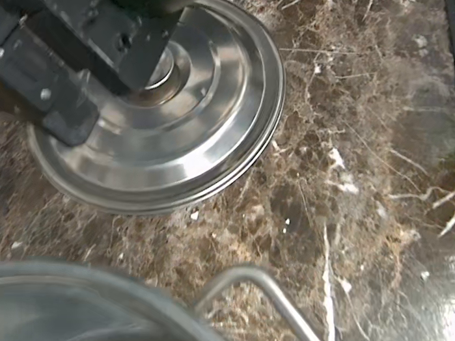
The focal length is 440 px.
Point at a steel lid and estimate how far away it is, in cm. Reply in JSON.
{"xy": [178, 136], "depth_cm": 40.7}
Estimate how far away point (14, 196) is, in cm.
40.6
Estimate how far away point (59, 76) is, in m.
0.171
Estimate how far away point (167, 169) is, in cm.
39.6
